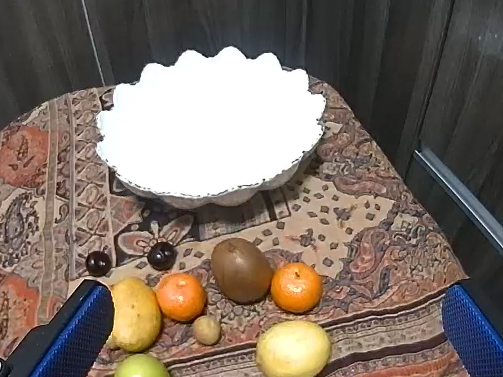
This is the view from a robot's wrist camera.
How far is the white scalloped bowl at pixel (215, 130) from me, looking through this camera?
54.1 cm

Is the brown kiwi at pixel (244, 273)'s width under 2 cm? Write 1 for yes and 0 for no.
0

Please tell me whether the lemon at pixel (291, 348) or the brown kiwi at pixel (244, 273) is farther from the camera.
the brown kiwi

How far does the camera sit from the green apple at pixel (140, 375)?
27.4 cm

